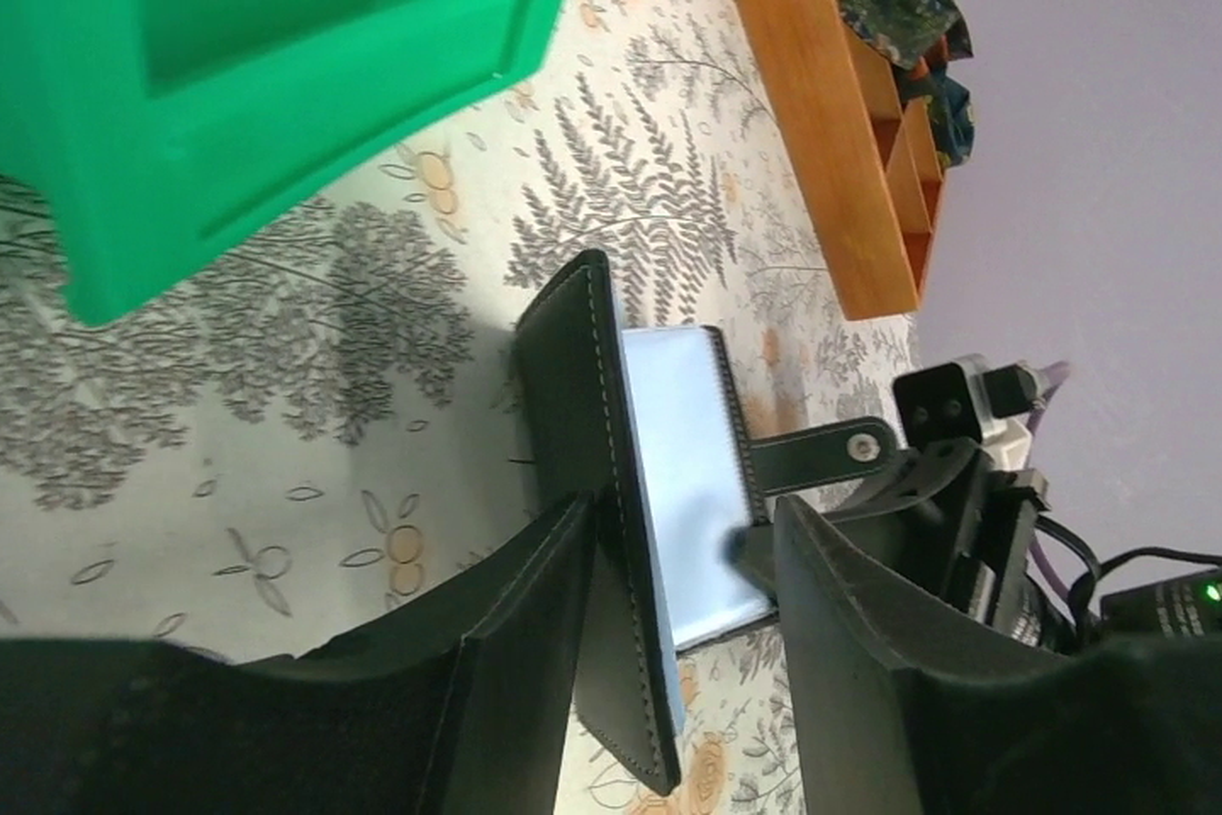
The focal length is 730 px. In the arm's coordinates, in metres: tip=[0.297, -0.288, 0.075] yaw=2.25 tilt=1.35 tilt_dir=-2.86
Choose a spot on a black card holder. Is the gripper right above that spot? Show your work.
Black card holder: at (564, 340)
Where the gripper would land: (633, 510)
Error right in the picture ≈ -0.011 m
Error up in the picture ≈ 0.037 m
Picture right, in the arm's axes = (cos(yaw), sin(yaw)) = (cos(2.25), sin(2.25)) = (-0.628, 0.778)
Picture up, in the arm's axes = (-sin(yaw), cos(yaw)) = (-0.778, -0.628)
Move = error right · picture right + error up · picture up = -0.011 · (-0.628, 0.778) + 0.037 · (-0.778, -0.628) = (-0.022, -0.032) m
Goal = tip + move = (0.297, -0.288) + (-0.022, -0.032) = (0.275, -0.320) m
Length of the move = √((-0.022)² + (-0.032)²) = 0.039 m
Lined up (within 0.02 m)? 0.039 ≥ 0.02, so no
